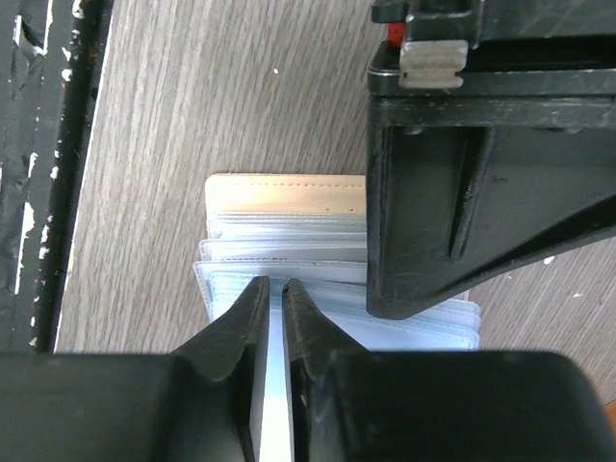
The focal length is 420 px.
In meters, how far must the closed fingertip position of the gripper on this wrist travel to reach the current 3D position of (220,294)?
0.025

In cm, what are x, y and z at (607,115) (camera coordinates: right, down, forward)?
(5.0, -2.0, 7.3)

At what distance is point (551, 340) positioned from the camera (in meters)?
0.198

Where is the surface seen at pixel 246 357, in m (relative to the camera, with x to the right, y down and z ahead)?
(-0.012, 0.025, 0.080)

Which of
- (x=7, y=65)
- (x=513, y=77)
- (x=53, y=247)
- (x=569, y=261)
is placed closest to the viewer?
(x=513, y=77)

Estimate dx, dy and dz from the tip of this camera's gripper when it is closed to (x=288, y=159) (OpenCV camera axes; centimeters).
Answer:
(0.5, -4.7, 0.9)

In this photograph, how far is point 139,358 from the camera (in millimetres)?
33

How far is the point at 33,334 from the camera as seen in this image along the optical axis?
6.71 inches

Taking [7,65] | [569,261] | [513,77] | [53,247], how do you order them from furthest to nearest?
[569,261]
[53,247]
[7,65]
[513,77]

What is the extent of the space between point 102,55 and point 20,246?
0.269ft

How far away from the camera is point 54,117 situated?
14.3cm

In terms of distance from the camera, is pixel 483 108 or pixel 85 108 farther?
pixel 85 108

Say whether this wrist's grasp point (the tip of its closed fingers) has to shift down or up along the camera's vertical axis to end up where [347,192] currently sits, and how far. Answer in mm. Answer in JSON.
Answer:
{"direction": "up", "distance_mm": 35}

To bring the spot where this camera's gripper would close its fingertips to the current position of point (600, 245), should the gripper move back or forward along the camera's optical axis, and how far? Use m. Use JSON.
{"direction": "forward", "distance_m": 0.035}

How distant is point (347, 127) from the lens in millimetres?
155

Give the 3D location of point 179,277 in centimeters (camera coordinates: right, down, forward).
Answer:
(-5.3, 1.9, 16.9)

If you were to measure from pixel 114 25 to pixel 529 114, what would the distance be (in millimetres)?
130

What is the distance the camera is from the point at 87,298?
0.168 meters

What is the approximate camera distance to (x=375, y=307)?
0.135 metres

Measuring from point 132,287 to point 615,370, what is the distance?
22.9cm

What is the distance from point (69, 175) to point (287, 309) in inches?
3.93

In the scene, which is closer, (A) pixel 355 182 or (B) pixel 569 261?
(A) pixel 355 182

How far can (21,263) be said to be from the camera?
159mm

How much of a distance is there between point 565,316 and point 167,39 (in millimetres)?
202

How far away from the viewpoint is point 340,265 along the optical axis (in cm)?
15.4

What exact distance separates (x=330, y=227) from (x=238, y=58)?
68 millimetres

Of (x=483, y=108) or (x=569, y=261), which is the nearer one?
(x=483, y=108)
